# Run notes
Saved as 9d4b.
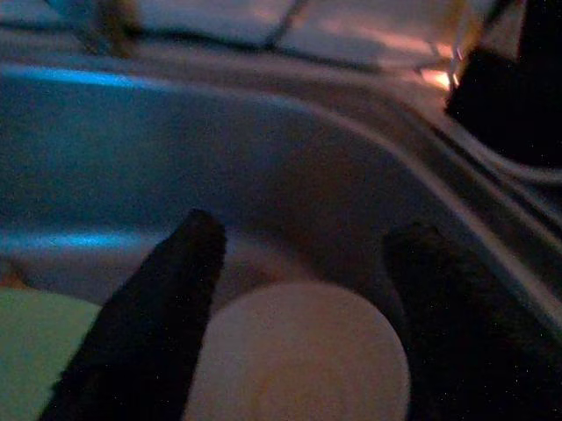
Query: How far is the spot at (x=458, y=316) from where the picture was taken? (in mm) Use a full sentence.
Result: The spot at (x=458, y=316) appears at a camera distance of 67 millimetres.
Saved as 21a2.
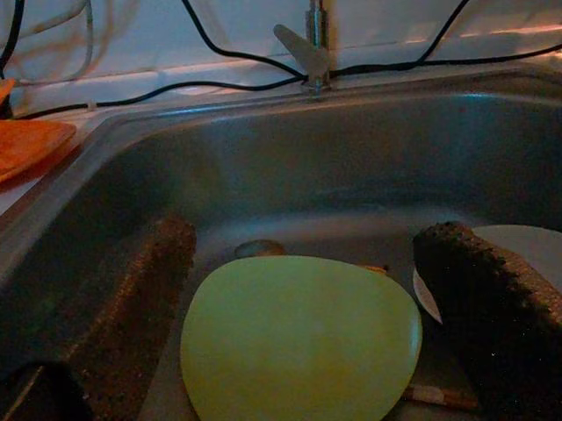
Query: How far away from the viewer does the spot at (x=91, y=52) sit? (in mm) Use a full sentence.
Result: The z-distance from the camera to the spot at (x=91, y=52) is 436 millimetres.
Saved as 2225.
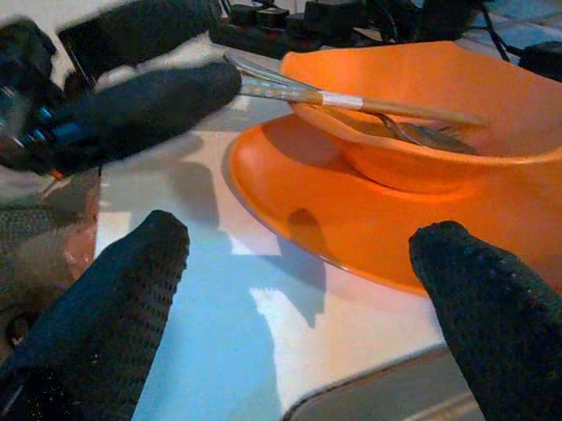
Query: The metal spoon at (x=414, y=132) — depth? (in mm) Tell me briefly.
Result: The depth of the metal spoon at (x=414, y=132) is 245 millimetres.
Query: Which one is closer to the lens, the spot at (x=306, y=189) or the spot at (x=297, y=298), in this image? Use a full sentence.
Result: Of the spot at (x=306, y=189) and the spot at (x=297, y=298), the lower depth value goes to the spot at (x=297, y=298).
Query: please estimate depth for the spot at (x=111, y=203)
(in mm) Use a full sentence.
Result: Seen from the camera, the spot at (x=111, y=203) lies at a depth of 233 millimetres.
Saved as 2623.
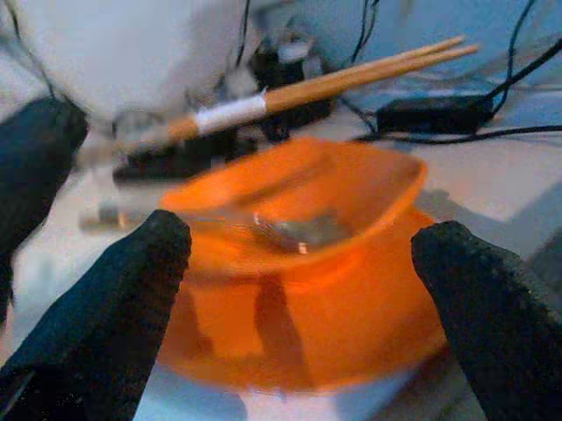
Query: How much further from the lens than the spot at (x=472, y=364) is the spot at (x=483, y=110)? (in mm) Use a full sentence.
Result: Relative to the camera, the spot at (x=483, y=110) is deeper than the spot at (x=472, y=364) by 327 millimetres.
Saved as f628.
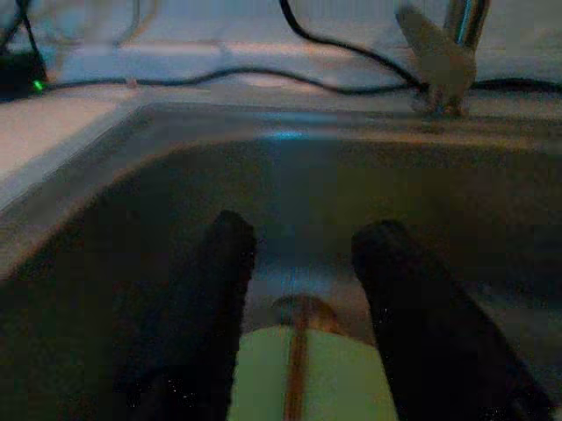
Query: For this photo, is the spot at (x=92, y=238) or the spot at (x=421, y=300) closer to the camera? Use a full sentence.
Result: Of the spot at (x=92, y=238) and the spot at (x=421, y=300), nearest the camera position is the spot at (x=421, y=300).
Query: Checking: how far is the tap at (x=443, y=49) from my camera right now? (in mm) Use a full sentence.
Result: Along the camera's viewing axis, the tap at (x=443, y=49) is 230 millimetres out.
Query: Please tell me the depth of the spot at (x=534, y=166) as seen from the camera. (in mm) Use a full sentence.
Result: Seen from the camera, the spot at (x=534, y=166) lies at a depth of 248 millimetres.
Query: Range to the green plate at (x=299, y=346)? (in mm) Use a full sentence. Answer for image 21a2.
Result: Seen from the camera, the green plate at (x=299, y=346) lies at a depth of 312 millimetres.
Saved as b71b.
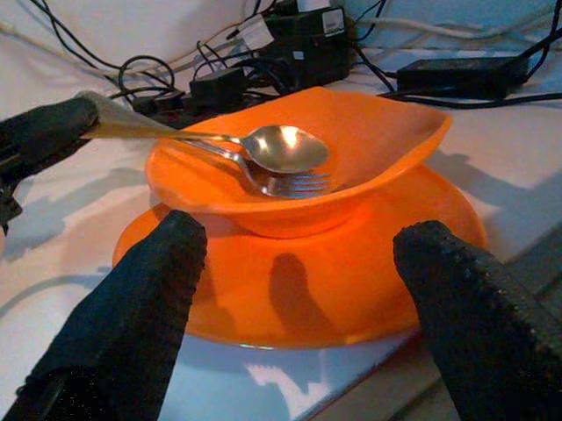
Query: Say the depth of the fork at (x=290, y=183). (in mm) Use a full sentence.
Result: In this image, the depth of the fork at (x=290, y=183) is roughly 258 millimetres.
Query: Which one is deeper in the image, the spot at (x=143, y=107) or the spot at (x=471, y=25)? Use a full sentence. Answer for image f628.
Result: Between the spot at (x=471, y=25) and the spot at (x=143, y=107), the one lying at greater depth is the spot at (x=143, y=107).
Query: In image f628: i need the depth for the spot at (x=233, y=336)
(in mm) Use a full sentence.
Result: Looking through the camera, the spot at (x=233, y=336) is about 68 millimetres away.
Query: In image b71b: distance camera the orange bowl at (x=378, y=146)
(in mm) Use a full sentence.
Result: The orange bowl at (x=378, y=146) lies at roughly 247 millimetres from the camera.
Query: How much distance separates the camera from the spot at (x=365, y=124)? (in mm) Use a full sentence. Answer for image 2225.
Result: In camera coordinates, the spot at (x=365, y=124) has a depth of 258 millimetres.
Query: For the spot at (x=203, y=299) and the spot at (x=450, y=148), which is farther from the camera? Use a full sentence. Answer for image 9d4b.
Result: Of the spot at (x=203, y=299) and the spot at (x=450, y=148), the more remote from the camera is the spot at (x=450, y=148).
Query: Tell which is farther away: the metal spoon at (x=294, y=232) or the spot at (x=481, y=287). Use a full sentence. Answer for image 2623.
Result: Comparing the spot at (x=481, y=287) and the metal spoon at (x=294, y=232), the more distant object is the metal spoon at (x=294, y=232).
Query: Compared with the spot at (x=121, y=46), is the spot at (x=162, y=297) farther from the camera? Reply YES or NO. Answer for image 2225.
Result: NO
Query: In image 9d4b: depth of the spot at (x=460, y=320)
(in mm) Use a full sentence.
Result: The spot at (x=460, y=320) appears at a camera distance of 66 millimetres.
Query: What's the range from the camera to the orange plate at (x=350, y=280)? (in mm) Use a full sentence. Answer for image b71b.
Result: The orange plate at (x=350, y=280) lies at roughly 182 millimetres from the camera.
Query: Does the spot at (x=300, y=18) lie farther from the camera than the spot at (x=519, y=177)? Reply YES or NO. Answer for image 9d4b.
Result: YES
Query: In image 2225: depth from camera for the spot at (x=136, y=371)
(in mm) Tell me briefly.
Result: The depth of the spot at (x=136, y=371) is 70 millimetres.
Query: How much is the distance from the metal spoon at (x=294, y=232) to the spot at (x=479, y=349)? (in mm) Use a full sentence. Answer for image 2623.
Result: The metal spoon at (x=294, y=232) and the spot at (x=479, y=349) sit about 197 millimetres from each other.
